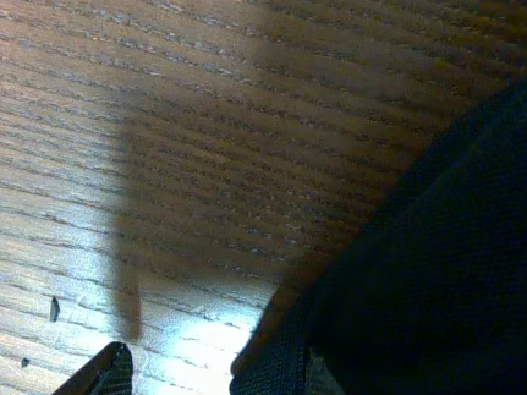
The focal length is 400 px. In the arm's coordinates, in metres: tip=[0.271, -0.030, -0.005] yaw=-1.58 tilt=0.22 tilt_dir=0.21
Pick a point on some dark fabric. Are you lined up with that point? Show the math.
Dark fabric: pixel (445, 317)
Spot straight below the gripper: (206, 344)
Gap right in the picture ≈ 0.057 m
Gap up in the picture ≈ 0.012 m
Picture right, in the arm's axes = (cos(yaw), sin(yaw)) = (cos(-1.58), sin(-1.58)) = (-0.009, -1.000)
Picture up, in the arm's axes = (-sin(yaw), cos(yaw)) = (1.000, -0.009)
Move = gap right × picture right + gap up × picture up = 0.057 × (-0.009, -1.000) + 0.012 × (1.000, -0.009) = (0.011, -0.057) m
Goal = tip + move = (0.271, -0.030) + (0.011, -0.057) = (0.282, -0.087) m
Length of the move = √(0.011² + (-0.057)²) = 0.058 m
Lined up (within 0.02 m)? 0.058 ≥ 0.02, so no
